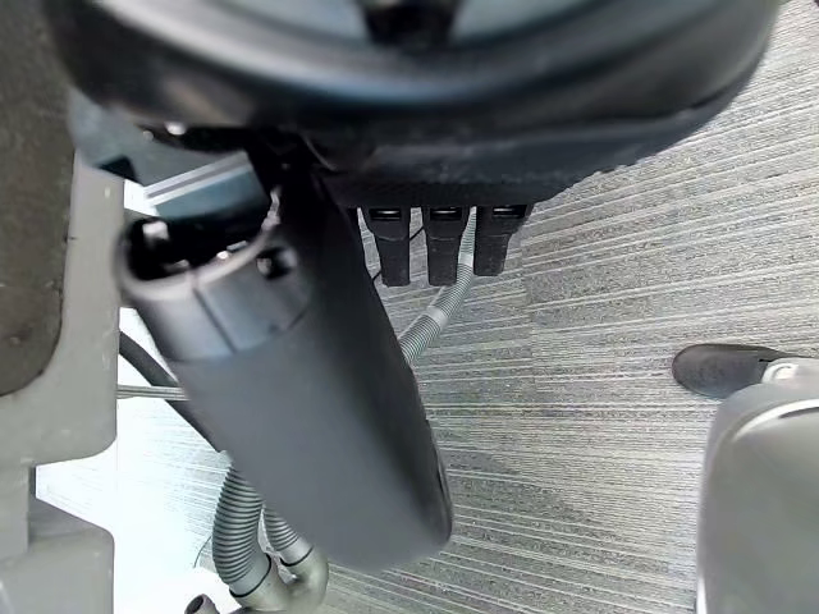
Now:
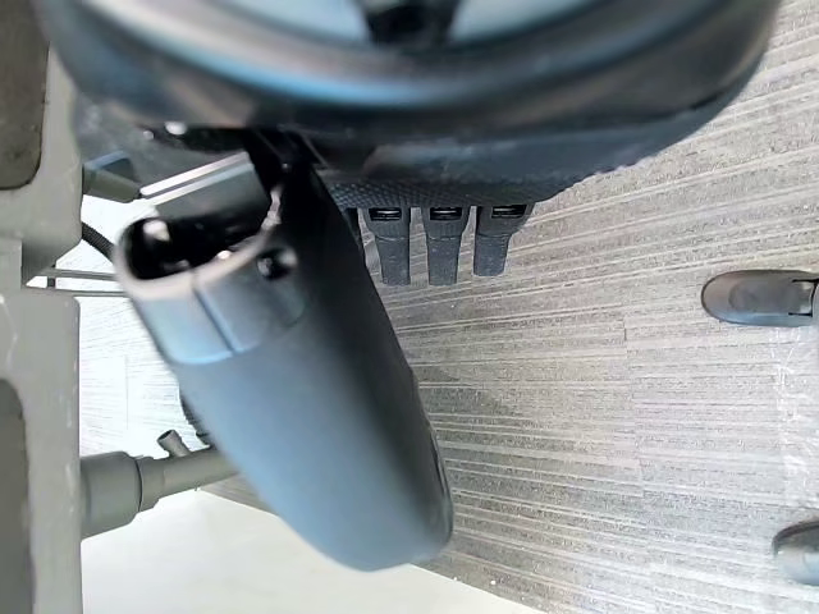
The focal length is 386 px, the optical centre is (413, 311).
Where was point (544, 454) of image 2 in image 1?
[626, 569]
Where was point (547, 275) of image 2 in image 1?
[624, 359]
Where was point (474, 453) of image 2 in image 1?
[536, 559]
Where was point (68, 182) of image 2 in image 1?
[99, 358]
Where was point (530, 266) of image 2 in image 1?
[602, 347]
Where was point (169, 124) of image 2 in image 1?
on the gripper
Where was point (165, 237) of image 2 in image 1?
on the gripper
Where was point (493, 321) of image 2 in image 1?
[557, 406]
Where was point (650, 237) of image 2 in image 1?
[754, 325]
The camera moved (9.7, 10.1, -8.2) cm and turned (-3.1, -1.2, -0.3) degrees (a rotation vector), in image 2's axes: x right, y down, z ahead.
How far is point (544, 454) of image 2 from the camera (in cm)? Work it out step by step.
Same point in image 1: (626, 569)
Lens distortion: small
Corrected for the turn = (626, 569) rotated by (3.1, 1.2, 0.3) degrees = (628, 544)
Shift in y = 544 − 454 = 90 px
Pixels from centre = 544 − 311 = 233 px
Depth = (focal length × move down − pixels from centre × move ahead) / shift = (386 × 10.1 − 233 × (-8.2)) / 90 = (3898.6 − (-1910.6)) / 90 = 5809.2 / 90 = 64.5 cm
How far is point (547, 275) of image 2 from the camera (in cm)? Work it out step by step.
Same point in image 1: (624, 359)
Lens distortion: small
Corrected for the turn = (624, 359) rotated by (3.1, 1.2, 0.3) degrees = (633, 339)
Shift in x = 633 − 547 = 86 px
Pixels from centre = 633 − 413 = 220 px
Depth = (focal length × move right − pixels from centre × move ahead) / shift = (386 × 9.7 − 220 × (-8.2)) / 86 = (3744.2 − (-1804)) / 86 = 5548.2 / 86 = 64.5 cm
